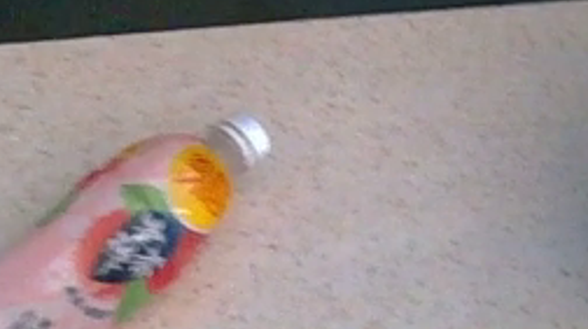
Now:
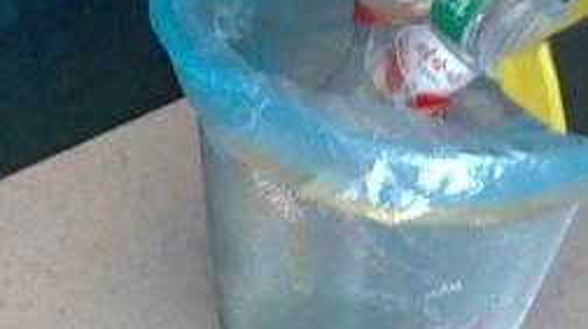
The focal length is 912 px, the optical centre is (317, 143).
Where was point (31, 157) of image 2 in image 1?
[437, 1]
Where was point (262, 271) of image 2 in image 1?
out of view
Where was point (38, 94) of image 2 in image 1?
out of view
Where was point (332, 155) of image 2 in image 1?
out of view
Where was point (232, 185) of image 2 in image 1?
out of view
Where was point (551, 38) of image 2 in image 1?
out of view
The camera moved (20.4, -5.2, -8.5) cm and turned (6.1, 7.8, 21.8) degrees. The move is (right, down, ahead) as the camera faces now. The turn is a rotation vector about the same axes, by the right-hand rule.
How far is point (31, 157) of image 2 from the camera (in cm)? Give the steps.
Match in image 1: (437, 1)
Lens distortion: small
Without the rotation = (437, 1) rotated by (-6.1, -7.8, -21.8) degrees = (272, 87)
Parallax in x = 272 - 31 = 241 px
Pixels from centre = 272 - 317 = -45 px
Depth = (focal length × move right - pixels from centre × move ahead) / parallax = (912 × 20.4 - (-45) × (-8.5)) / 241 = (18604.8 - 382.5) / 241 = 18222.3 / 241 = 75.6 cm
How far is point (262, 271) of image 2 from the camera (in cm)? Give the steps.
Match in image 1: out of view, so can't triangulate
Depth by eye ≈ 51.6 cm
